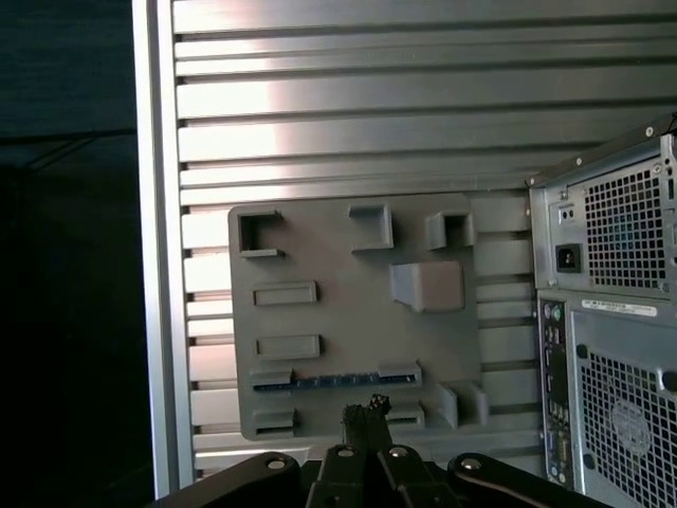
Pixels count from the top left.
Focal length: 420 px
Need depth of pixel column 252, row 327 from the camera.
~37.2 centimeters
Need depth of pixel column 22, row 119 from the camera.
~122.3 centimeters
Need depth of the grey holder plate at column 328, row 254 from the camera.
~37.6 centimeters
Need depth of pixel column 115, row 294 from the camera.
~118.6 centimeters
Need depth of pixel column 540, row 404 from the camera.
~38.3 centimeters
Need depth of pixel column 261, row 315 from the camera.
~37.3 centimeters
